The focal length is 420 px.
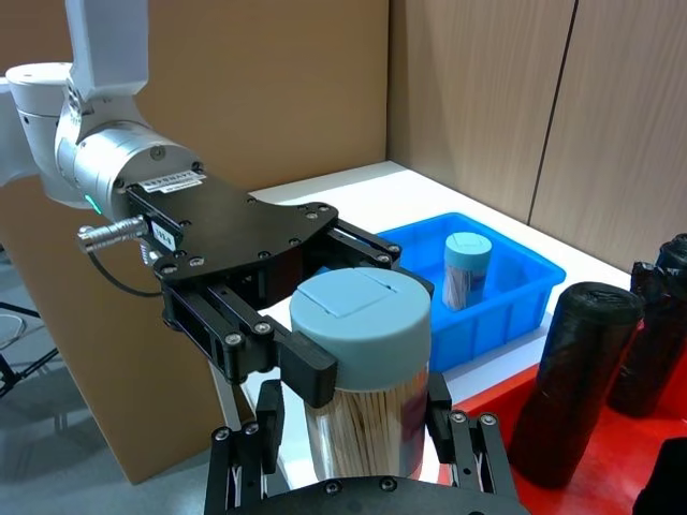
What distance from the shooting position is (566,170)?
59.7 cm

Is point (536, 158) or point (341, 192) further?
point (341, 192)

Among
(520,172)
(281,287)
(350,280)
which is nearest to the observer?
(350,280)

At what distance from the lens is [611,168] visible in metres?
0.541

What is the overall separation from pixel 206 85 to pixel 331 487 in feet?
2.334

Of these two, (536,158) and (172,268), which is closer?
(172,268)

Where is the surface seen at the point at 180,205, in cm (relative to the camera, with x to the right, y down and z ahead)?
(-7.3, -2.4, 19.0)

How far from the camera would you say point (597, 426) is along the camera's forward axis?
0.357 meters

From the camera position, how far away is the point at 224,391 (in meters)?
0.927

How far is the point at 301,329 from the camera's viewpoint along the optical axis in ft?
0.448

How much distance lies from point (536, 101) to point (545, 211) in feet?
0.539

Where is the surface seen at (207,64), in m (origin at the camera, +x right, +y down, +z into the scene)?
(-0.216, -0.313, 0.679)

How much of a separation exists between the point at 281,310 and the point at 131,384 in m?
0.519

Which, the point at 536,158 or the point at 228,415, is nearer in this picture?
the point at 536,158

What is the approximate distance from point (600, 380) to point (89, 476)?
46.82 inches

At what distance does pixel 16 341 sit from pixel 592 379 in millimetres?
1782

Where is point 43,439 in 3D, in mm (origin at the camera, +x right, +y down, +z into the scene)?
(-798, 486, 1121)

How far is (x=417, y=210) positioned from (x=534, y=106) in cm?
24.1

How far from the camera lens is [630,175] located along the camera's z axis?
522 mm

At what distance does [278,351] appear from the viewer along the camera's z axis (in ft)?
0.447

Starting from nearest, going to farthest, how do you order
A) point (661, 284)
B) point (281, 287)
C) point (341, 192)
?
point (281, 287), point (661, 284), point (341, 192)

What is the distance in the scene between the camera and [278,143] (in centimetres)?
80.8

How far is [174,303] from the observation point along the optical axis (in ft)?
0.499
